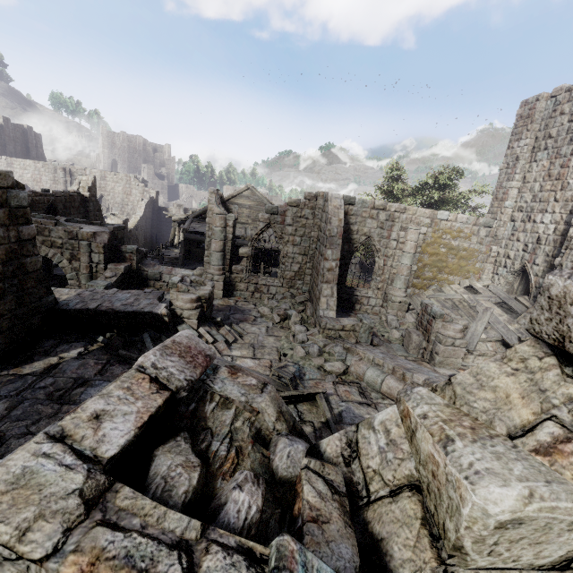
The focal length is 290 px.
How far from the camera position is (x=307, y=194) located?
14445mm

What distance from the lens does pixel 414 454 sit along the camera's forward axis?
168 centimetres

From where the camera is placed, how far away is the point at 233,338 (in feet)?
34.7

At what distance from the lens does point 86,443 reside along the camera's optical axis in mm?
1032

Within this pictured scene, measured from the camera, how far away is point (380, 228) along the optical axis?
15172 mm

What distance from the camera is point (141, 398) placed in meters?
1.33

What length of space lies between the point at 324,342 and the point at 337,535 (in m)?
9.46

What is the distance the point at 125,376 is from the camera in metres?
1.39

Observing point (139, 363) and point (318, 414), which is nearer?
point (139, 363)

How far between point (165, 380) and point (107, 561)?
779mm

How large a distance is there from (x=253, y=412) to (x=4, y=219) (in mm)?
9483

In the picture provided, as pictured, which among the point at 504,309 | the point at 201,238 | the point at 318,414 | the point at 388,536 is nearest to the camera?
the point at 388,536

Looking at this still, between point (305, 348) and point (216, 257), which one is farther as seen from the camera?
point (216, 257)

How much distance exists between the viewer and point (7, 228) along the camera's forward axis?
7.58 m

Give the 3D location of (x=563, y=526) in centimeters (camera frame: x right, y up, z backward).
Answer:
(123, -106, -127)

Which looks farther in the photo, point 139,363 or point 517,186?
point 517,186

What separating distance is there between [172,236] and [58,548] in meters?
28.2

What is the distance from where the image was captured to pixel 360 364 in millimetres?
9492

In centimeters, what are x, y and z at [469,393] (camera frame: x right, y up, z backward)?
(115, -67, -179)

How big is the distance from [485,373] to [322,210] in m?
13.0

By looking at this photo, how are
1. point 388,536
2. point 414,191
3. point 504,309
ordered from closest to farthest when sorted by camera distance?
point 388,536 → point 504,309 → point 414,191

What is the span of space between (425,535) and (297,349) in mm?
8936

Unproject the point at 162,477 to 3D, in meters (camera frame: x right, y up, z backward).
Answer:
(-0.49, -0.76, -1.14)
